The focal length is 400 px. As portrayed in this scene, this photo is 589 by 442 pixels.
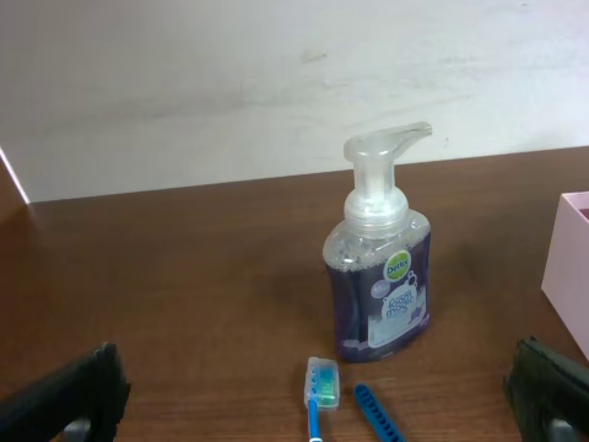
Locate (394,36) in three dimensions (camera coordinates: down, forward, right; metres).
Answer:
(-0.247, 0.523, 0.134)

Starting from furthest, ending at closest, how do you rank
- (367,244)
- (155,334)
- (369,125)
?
(369,125)
(155,334)
(367,244)

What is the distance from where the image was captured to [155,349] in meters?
0.352

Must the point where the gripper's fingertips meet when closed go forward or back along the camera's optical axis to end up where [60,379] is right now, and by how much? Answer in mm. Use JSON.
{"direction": "back", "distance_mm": 18}

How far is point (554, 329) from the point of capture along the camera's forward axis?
0.965ft

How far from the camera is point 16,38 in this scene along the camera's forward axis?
57.8 cm

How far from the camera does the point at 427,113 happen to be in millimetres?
570

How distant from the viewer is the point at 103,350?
0.091m

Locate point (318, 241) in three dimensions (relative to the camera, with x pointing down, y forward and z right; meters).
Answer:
(0.023, 0.460, 0.028)

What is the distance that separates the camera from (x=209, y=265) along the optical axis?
45.3 centimetres

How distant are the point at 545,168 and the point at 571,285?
0.297 meters

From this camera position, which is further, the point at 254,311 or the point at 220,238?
the point at 220,238

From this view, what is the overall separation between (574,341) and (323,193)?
0.357 metres

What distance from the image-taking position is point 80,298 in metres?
0.436

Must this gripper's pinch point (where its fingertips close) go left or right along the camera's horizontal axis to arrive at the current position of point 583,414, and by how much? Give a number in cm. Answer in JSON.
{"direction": "right", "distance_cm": 4.6}

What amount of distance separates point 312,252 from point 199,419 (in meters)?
0.209

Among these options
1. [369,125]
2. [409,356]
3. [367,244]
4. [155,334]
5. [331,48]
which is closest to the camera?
[367,244]

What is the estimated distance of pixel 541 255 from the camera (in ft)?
1.215

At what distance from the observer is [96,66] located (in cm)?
58.6

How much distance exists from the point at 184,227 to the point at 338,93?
28.4cm

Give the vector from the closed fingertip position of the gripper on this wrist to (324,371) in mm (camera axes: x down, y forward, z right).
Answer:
(74, 190, 17)

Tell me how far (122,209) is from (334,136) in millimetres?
343

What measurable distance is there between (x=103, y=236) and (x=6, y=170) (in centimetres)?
26.9

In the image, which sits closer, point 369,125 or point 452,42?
point 452,42

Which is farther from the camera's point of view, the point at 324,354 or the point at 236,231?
the point at 236,231

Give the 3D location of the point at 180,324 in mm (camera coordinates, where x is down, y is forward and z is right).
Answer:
(96, 373, -104)

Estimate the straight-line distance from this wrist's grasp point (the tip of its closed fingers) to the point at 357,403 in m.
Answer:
0.202
